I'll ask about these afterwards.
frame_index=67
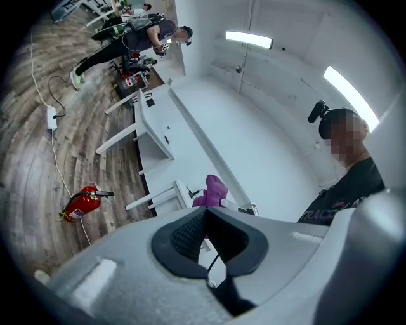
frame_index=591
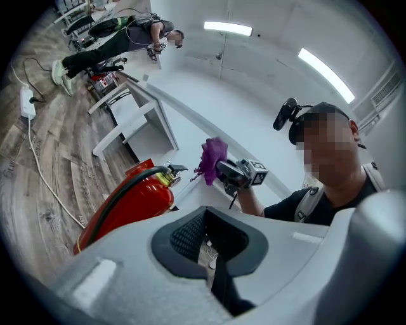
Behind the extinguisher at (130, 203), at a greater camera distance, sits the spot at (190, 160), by 4.6 ft.
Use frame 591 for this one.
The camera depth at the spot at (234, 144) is 5.3 ft.
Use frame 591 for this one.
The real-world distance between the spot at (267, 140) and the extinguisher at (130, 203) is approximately 6.6 ft.
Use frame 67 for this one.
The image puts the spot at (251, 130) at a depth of 5.8 ft.
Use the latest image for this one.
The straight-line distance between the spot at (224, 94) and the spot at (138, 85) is 6.2 ft.
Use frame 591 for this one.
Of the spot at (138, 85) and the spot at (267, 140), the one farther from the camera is the spot at (267, 140).
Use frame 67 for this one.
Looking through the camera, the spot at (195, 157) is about 5.6 ft away.
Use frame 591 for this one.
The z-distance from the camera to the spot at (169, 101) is 6.8 ft.
